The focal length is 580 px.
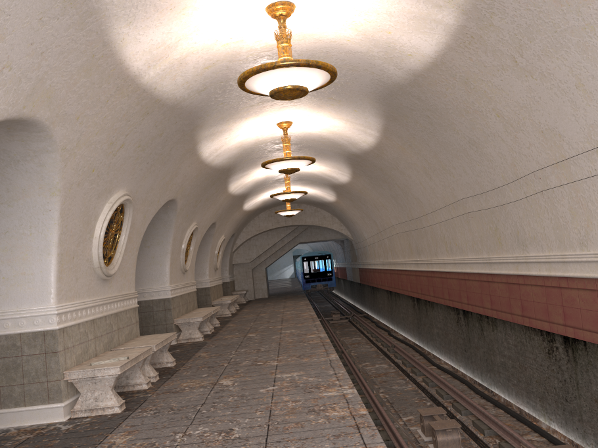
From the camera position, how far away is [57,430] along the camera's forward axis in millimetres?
5838

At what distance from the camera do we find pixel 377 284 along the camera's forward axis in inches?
813

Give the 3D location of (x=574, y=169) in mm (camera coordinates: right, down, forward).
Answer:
(2717, -541, 5707)

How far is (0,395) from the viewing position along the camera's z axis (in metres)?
6.24

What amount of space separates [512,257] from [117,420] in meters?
5.33

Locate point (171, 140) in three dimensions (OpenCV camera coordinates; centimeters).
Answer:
(-186, -122, 849)

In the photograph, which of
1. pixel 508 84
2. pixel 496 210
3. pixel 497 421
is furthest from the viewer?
pixel 496 210

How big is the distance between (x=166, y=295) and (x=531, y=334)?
24.4 feet

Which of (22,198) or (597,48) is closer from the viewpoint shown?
(597,48)

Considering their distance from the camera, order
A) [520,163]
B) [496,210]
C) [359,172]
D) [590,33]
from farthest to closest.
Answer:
1. [359,172]
2. [496,210]
3. [520,163]
4. [590,33]

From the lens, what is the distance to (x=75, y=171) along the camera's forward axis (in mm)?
6246

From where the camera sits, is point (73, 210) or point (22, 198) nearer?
point (22, 198)

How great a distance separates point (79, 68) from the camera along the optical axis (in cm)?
508

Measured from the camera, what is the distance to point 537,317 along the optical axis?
23.9 feet

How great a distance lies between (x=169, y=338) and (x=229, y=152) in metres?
4.12

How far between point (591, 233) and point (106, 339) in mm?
6067

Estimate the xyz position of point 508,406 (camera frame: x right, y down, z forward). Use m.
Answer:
(3.14, 2.73, 8.69)

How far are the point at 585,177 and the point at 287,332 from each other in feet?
25.9

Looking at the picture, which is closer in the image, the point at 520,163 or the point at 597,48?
the point at 597,48

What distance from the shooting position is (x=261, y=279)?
27.3 metres

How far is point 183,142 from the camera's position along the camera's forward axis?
8.98m

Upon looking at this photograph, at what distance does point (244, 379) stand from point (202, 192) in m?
6.17

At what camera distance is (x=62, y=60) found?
478 cm
